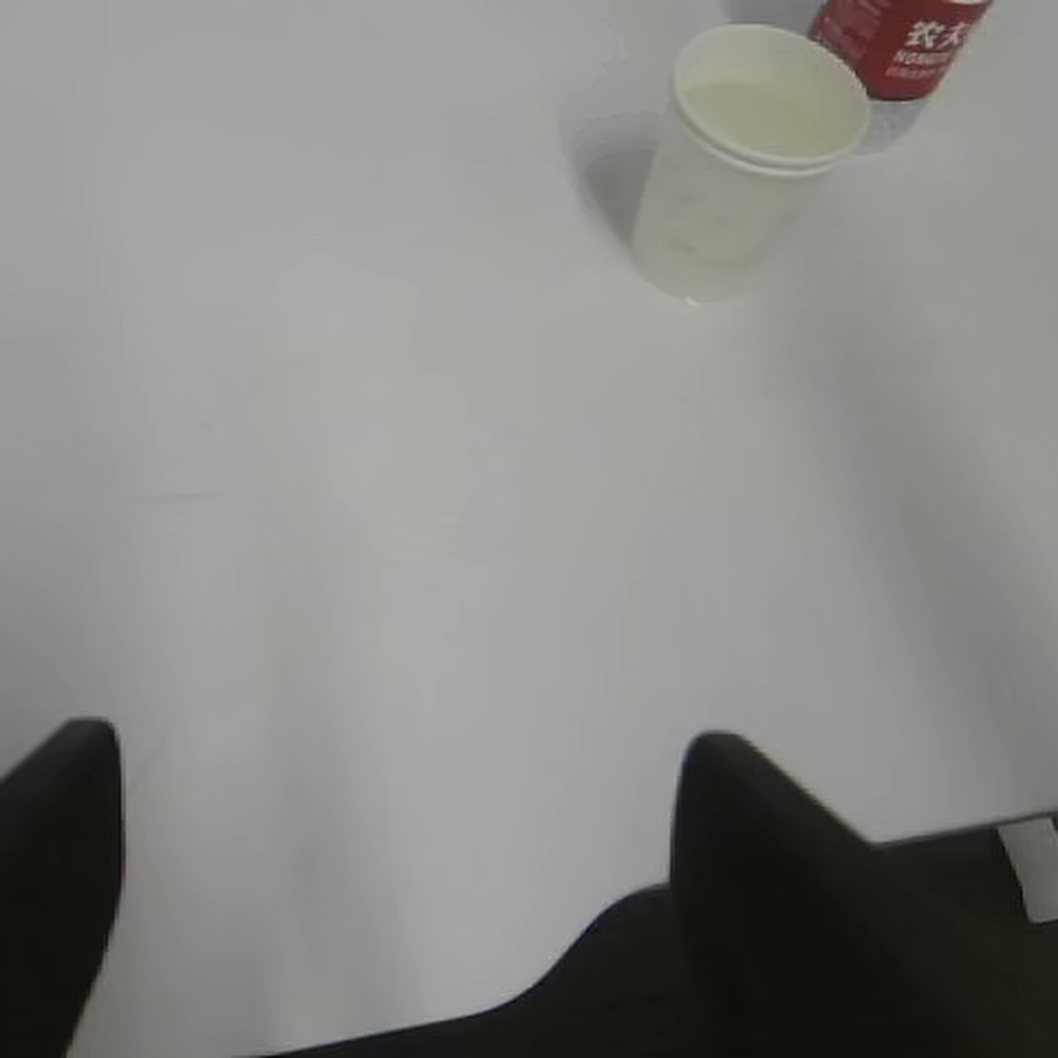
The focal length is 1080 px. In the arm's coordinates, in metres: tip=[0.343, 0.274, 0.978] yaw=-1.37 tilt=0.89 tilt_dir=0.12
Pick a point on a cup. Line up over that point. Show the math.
Cup: pixel (741, 162)
Where the gripper would land: (324, 981)
Gap right in the image ≈ 0.130 m
Gap up in the image ≈ 0.252 m
Image right, in the arm's axes = (cos(yaw), sin(yaw)) = (cos(-1.37), sin(-1.37)) = (0.199, -0.980)
Image up, in the arm's axes = (-sin(yaw), cos(yaw)) = (0.980, 0.199)
Move = gap right × image right + gap up × image up = 0.130 × (0.199, -0.980) + 0.252 × (0.980, 0.199) = (0.273, -0.077) m
Goal = tip + move = (0.343, 0.274) + (0.273, -0.077) = (0.616, 0.197) m
Distance to move = √(0.273² + (-0.077)²) = 0.284 m
Lined up before moving (within 0.02 m)? 0.284 ≥ 0.02, so no
